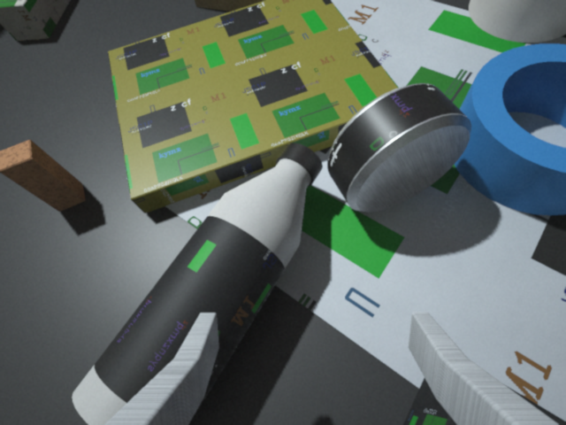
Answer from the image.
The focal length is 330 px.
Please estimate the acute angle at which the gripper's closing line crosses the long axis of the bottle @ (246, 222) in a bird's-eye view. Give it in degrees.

58

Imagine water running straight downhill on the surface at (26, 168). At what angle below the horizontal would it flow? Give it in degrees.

90

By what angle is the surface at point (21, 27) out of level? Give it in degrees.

90

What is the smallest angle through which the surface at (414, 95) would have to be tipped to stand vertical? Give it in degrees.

82

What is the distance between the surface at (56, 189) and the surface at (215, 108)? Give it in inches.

5.4

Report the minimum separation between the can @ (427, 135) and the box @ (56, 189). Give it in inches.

7.8

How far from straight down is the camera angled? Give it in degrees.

28

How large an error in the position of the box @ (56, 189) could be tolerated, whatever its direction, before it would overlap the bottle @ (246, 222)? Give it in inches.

4.9

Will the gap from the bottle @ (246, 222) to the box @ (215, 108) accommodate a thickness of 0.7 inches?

No.

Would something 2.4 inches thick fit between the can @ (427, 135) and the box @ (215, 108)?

No.

